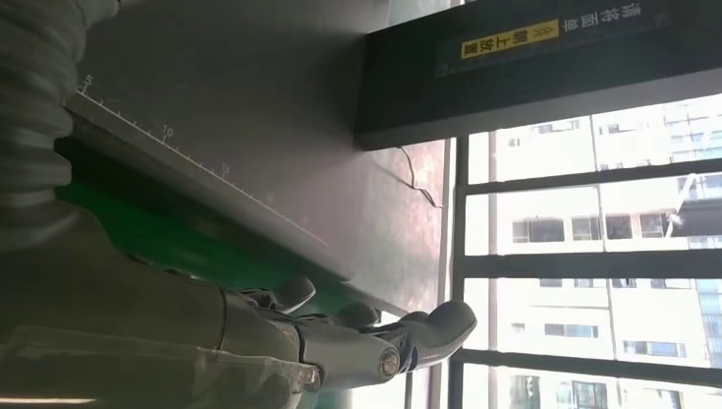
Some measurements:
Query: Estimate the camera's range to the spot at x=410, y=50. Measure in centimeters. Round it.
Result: around 43cm
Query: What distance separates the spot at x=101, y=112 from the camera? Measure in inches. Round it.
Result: around 8in
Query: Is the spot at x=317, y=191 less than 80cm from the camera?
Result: yes
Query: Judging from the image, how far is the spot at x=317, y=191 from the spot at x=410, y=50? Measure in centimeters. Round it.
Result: around 18cm
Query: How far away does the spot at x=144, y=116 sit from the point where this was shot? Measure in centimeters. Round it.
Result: around 22cm
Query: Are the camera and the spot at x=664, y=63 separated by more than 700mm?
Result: no
